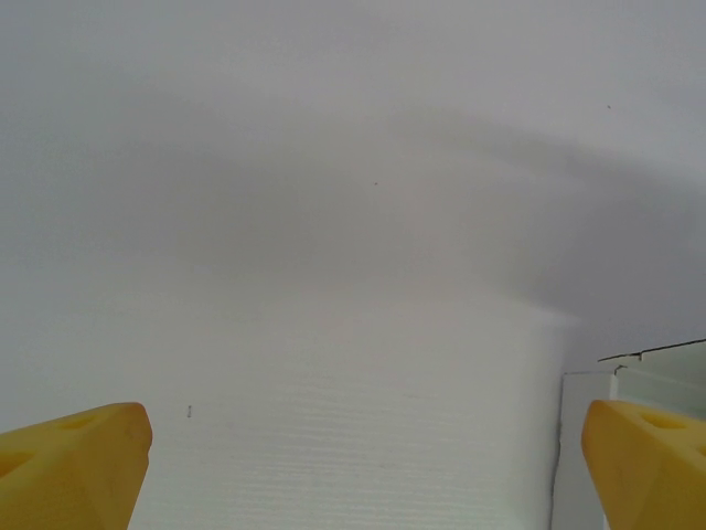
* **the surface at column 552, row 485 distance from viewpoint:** 245 mm
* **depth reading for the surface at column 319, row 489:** 214 mm
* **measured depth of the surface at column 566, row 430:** 252 mm
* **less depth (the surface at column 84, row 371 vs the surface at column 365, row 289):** the surface at column 84, row 371
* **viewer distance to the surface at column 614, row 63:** 349 mm
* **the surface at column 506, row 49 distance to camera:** 323 mm
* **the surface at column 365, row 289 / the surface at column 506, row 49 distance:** 221 mm
